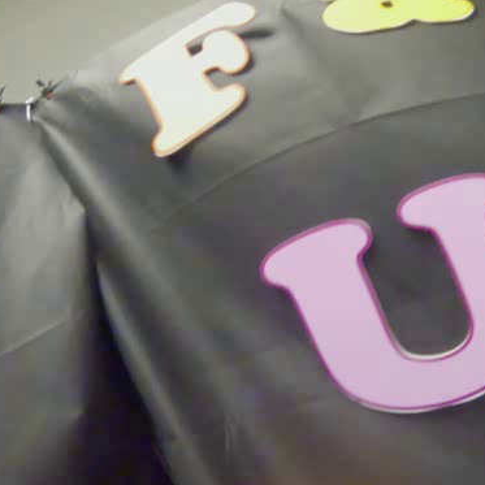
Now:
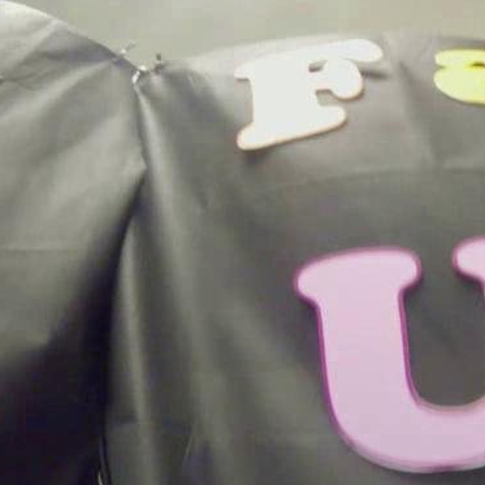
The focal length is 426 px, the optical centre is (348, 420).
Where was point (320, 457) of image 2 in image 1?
[336, 415]
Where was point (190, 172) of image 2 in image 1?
[130, 187]
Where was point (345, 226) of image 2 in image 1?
[286, 207]
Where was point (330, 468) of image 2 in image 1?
[350, 427]
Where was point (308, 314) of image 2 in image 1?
[284, 298]
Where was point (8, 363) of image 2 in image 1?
[60, 433]
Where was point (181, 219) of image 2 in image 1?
[142, 237]
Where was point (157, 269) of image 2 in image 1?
[141, 295]
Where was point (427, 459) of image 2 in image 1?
[427, 401]
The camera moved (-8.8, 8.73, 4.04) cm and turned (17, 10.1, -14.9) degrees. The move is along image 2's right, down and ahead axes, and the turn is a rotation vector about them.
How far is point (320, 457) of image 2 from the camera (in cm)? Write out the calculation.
Same point in image 1: (336, 415)
Lens distortion: too large to triangulate
Estimated depth ~ 43.6 cm
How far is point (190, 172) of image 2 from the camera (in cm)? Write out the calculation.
Same point in image 1: (130, 187)
Lens distortion: too large to triangulate
Estimated depth ~ 45.8 cm
